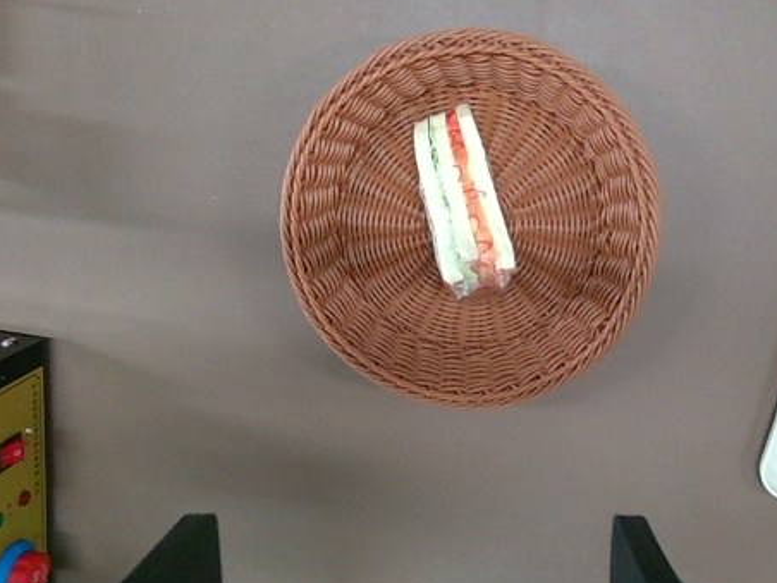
[request] So how far away from us is the sandwich in this picture? Give it in centimeters. Number only.
[reply] 46.8
[request] Quick check: width of the basket? Give it in centimeters. Number only.
[reply] 29.1
